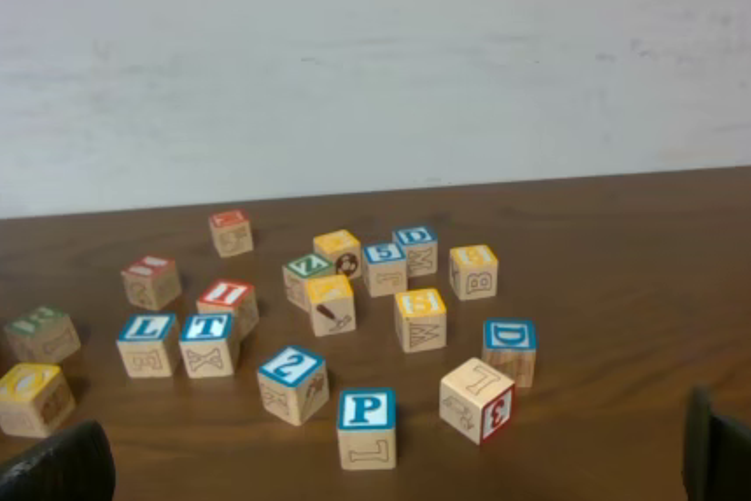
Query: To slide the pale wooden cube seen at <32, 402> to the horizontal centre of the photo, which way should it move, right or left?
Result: right
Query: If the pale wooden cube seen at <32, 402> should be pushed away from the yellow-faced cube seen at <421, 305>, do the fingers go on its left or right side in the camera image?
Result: right
